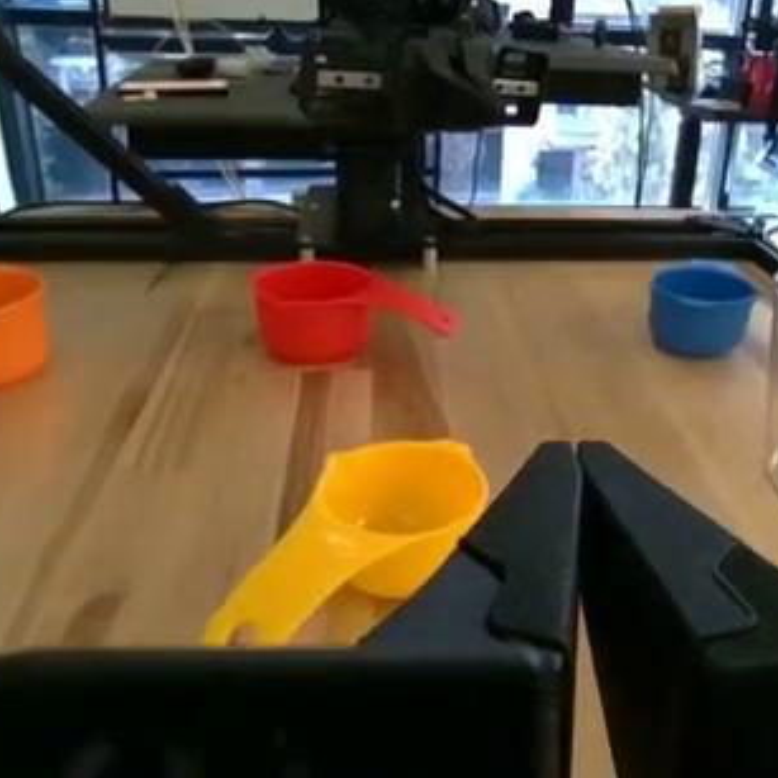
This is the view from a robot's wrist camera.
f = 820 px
Query: If a pan meant to centre the blue cup at column 705, row 295 went the wrong way, which edge of the view would the blue cup at column 705, row 295 drift toward, right or left?
Result: right
Query: If a card slides sideways across the lens and the yellow measuring cup at column 401, row 492 is still visible after the blue cup at column 705, row 295 is hidden, which side did the card come from, left or right?
Result: right
